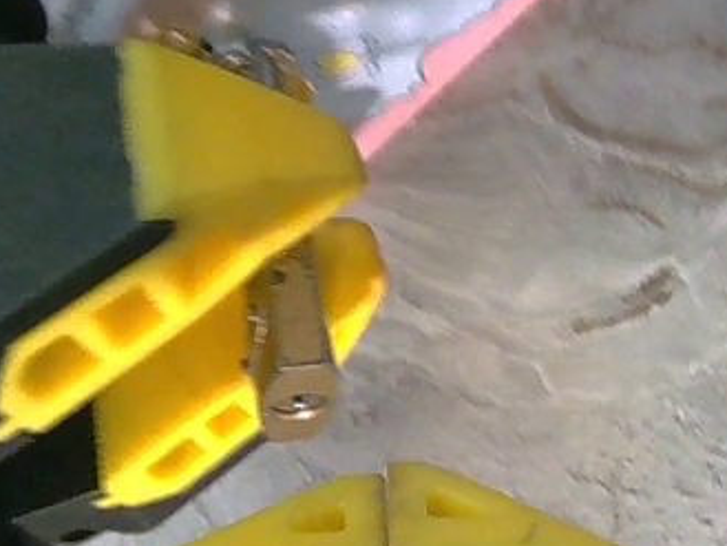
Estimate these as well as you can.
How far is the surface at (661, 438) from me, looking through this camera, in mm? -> Roughly 140 mm
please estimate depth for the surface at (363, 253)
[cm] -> Roughly 15.1 cm
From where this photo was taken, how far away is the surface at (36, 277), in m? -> Roughly 0.111 m
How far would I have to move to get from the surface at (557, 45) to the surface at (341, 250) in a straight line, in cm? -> Roughly 6.1 cm
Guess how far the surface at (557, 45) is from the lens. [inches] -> Roughly 6.5 in
